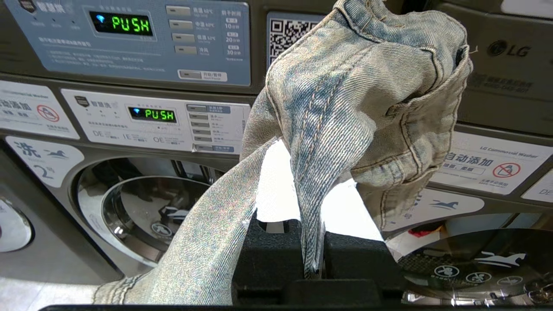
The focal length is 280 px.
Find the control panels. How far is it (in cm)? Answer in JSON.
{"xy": [130, 43], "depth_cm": 33.9}
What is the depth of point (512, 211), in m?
0.467
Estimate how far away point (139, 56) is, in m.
0.351
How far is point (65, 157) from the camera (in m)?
0.520
